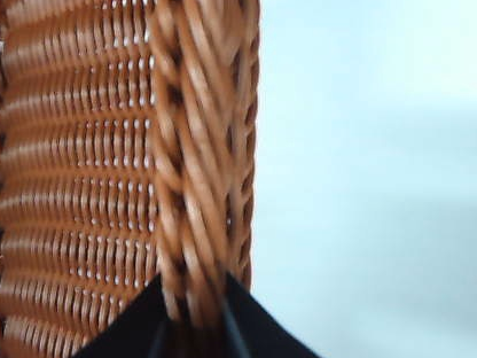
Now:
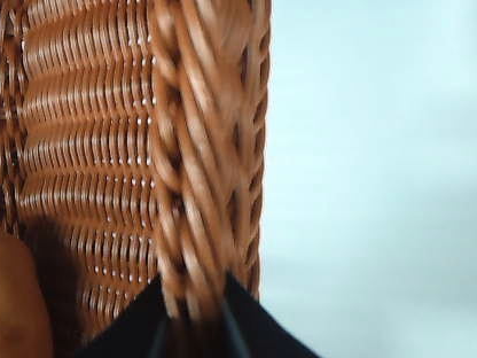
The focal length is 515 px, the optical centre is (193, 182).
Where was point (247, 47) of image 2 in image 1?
moved
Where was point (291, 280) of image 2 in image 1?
[327, 204]
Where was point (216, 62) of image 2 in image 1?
moved
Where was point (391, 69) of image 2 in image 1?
[472, 9]
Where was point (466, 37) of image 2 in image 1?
out of view
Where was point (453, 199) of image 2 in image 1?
out of view
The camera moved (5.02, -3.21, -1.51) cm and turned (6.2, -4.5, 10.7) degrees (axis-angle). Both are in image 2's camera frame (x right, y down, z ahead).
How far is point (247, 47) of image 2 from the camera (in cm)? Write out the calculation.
Same point in image 1: it moved, so can't triangulate
Depth by eye ≈ 12.0 cm
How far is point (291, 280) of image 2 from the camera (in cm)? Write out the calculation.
Same point in image 1: (327, 204)
Lens distortion: small
Without the rotation = (327, 204) rotated by (-6.2, 4.5, -10.7) degrees = (379, 231)
Parallax in x = 379 - 291 = 88 px
Pixels from centre = 379 - 193 = 186 px
Depth = (focal length * move right - pixels from centre * move ahead) / parallax = (515 * 5.02 - 186 * (-1.51)) / 88 = (2585.3 - (-280.86)) / 88 = 2866.16 / 88 = 32.6 cm
